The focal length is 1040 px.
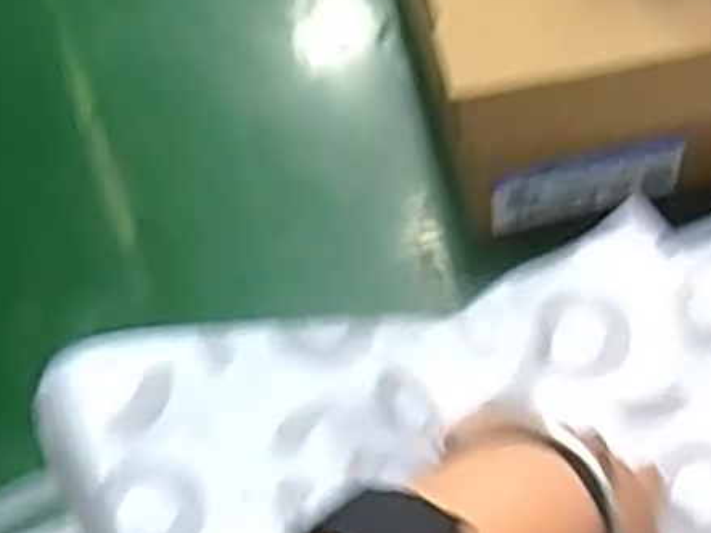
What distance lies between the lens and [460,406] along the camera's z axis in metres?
0.43

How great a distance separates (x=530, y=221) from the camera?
0.55 meters

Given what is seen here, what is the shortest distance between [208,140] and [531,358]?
26.2cm

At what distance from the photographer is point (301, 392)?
398 mm

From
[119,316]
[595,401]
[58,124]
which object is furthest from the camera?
[58,124]

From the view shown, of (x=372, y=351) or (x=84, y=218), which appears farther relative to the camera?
(x=84, y=218)

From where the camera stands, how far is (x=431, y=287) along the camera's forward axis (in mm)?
563

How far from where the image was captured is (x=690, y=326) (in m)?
0.44

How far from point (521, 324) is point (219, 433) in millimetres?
147

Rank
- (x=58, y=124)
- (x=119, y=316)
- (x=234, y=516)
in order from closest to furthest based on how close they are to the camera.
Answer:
(x=234, y=516)
(x=119, y=316)
(x=58, y=124)

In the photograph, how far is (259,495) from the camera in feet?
1.19

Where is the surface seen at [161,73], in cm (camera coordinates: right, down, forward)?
(-11.1, -11.4, 64.6)

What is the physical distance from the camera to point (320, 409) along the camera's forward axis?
1.301 ft

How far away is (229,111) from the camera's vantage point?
0.63 m

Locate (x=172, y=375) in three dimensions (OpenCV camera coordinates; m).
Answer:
(-0.062, 0.039, 0.386)

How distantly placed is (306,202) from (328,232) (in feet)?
0.08

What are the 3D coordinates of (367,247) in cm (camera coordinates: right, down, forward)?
(0.8, -1.1, 58.5)

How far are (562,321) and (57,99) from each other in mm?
340

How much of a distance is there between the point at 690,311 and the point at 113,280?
0.30 meters

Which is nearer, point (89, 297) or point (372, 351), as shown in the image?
point (372, 351)

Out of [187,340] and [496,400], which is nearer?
[187,340]

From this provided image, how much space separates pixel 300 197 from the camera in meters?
0.60
